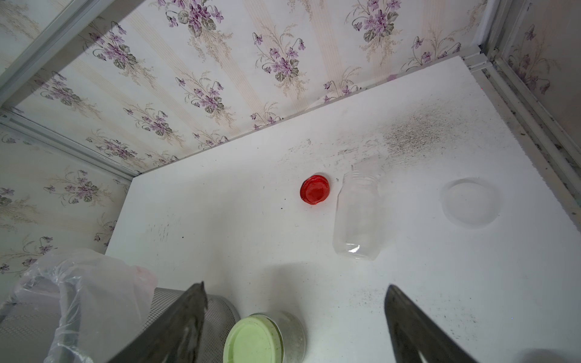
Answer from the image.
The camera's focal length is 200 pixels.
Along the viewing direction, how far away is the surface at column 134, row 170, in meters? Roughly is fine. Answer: approx. 0.83 m
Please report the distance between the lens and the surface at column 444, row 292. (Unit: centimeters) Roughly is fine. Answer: approx. 29 cm
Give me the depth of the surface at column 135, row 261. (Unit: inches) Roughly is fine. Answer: approx. 24 in
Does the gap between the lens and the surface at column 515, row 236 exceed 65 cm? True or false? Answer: false
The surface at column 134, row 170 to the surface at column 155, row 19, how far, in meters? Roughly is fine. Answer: approx. 0.62 m
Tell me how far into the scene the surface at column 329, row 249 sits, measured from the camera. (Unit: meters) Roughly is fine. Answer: approx. 0.38 m
